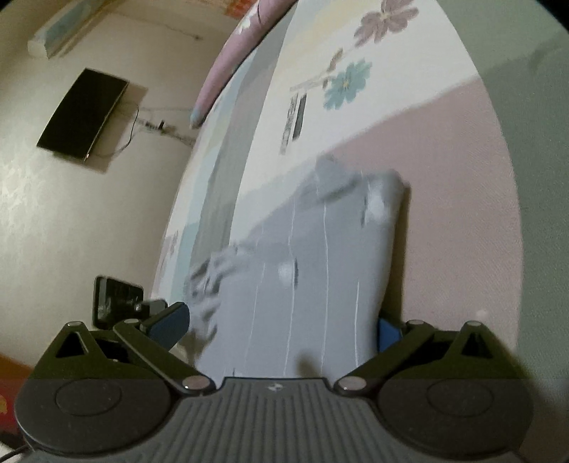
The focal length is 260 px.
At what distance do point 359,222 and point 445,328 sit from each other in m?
0.079

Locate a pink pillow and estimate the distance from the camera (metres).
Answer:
(231, 63), 0.850 metres

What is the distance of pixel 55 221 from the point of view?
4.048 ft

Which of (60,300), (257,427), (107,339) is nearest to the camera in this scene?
(257,427)

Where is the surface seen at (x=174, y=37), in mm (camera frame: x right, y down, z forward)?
(-933, -1872, 1703)

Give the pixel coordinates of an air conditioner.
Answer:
(60, 32)

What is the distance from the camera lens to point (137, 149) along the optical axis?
5.109ft

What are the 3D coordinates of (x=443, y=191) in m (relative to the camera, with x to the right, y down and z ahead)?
(0.092, -0.031, 0.127)

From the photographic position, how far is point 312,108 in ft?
0.935

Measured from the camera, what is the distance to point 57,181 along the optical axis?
1245 millimetres

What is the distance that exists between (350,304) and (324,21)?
0.455 metres

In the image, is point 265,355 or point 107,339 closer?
point 107,339

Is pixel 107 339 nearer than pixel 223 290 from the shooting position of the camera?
Yes

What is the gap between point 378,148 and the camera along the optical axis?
0.592ft

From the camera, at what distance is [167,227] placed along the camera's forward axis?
114.5cm

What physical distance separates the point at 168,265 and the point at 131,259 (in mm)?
854

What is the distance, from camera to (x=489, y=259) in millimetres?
96

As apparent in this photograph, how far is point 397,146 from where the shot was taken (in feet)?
0.538

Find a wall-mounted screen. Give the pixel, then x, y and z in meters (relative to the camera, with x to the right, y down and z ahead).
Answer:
(81, 114), at (-1.321, -0.887, 1.260)

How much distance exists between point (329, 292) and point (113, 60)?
2.378 meters
